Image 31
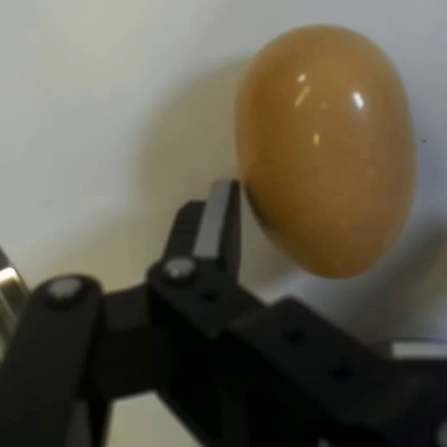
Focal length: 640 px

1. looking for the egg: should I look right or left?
Right.
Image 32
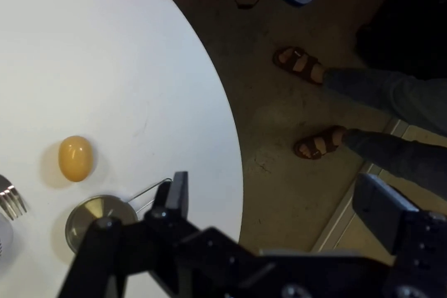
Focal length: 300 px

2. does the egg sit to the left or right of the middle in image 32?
Left.
